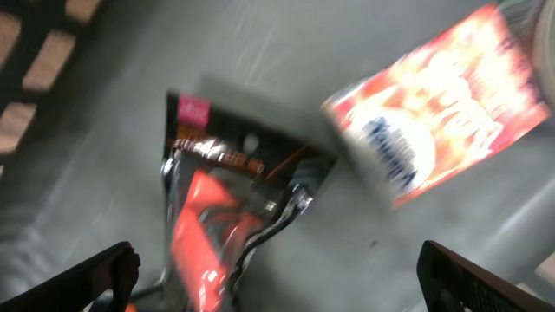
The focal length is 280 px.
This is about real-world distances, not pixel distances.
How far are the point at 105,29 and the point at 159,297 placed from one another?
13.3 cm

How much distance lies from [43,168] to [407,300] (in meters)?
0.215

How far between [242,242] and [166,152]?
2.32 inches

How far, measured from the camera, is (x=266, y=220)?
143 millimetres

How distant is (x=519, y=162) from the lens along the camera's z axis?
143 millimetres

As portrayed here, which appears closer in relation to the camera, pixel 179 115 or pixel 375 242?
pixel 179 115

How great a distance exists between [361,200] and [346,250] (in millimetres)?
30

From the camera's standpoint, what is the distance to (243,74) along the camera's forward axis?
13.9 centimetres

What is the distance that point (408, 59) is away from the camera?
0.351 ft

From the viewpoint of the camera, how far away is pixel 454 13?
5.08 inches

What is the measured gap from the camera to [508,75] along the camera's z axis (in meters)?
0.106

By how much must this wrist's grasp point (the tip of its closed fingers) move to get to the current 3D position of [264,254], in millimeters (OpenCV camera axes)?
(-7, 22, 63)

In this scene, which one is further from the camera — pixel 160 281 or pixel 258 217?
pixel 160 281

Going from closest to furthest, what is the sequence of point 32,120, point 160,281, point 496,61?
point 496,61
point 32,120
point 160,281

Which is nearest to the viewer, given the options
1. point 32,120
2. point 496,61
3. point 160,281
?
point 496,61

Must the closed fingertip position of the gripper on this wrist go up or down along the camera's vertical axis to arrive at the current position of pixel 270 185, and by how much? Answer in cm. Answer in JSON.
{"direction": "up", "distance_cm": 1.9}

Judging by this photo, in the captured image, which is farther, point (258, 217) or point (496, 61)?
point (258, 217)

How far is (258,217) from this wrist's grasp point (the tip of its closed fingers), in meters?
0.047

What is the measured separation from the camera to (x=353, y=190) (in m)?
0.149

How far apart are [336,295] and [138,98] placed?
153mm

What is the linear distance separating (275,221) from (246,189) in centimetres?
2.2

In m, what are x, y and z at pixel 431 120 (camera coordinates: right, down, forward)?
(0.059, -0.014, 0.108)

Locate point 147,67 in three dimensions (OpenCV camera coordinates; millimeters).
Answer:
(-65, -44, 139)

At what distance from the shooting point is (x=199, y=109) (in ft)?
0.410

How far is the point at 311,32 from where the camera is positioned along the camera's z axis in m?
0.134

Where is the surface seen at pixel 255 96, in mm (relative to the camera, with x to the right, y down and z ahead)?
(-11, -30, 141)

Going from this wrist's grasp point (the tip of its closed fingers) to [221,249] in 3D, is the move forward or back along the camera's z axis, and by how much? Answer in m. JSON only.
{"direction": "forward", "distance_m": 0.032}
